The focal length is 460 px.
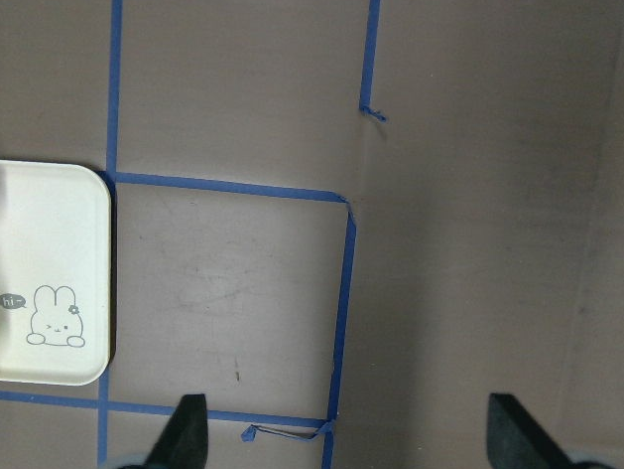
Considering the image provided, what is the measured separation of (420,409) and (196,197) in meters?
0.320

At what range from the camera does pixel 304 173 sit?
0.453 m

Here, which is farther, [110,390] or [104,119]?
[110,390]

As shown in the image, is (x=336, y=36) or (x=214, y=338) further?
(x=214, y=338)

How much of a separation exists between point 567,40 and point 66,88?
18.95 inches

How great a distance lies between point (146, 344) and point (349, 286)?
21.9cm

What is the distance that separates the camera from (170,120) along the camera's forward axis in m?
0.448

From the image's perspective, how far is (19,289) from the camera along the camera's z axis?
469 millimetres

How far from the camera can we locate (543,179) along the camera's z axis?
0.453 meters

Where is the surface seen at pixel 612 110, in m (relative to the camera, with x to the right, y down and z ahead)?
(0.292, -0.120, 0.444)

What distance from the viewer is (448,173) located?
452 mm

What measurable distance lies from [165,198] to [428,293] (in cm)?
28.1

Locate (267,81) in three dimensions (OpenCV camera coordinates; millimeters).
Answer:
(-43, -146, 442)

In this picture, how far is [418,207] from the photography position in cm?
45.7

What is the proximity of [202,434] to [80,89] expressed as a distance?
41.1cm

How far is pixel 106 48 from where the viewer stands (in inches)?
17.28

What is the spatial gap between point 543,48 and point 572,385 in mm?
343

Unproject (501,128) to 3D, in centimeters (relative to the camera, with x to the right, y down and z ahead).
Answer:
(18.4, -10.3, 44.7)

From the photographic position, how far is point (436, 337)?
1.557 feet

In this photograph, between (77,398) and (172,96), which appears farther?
(77,398)

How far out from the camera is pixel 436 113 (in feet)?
1.460
